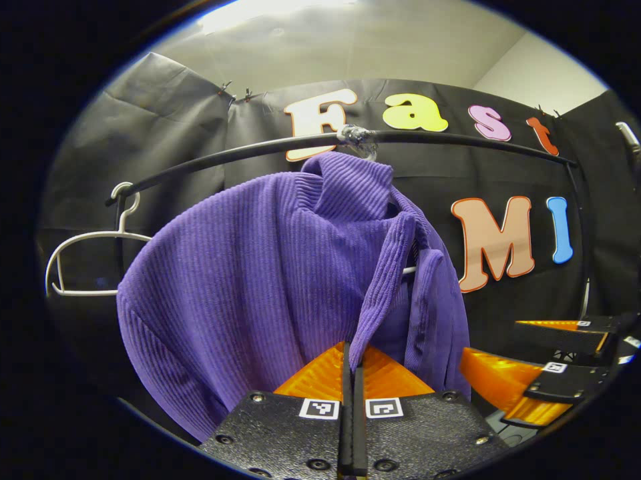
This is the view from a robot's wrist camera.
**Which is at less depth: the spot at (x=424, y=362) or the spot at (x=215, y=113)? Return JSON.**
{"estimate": "spot at (x=424, y=362)"}

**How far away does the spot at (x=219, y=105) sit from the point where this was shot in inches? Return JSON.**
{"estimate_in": 24.3}

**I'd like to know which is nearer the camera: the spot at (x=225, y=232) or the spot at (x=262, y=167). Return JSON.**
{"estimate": "spot at (x=225, y=232)"}

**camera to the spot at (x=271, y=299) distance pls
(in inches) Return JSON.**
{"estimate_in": 4.7}

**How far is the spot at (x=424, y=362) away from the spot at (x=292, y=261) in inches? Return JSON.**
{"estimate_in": 4.5}

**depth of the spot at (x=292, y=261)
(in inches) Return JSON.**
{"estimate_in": 5.0}

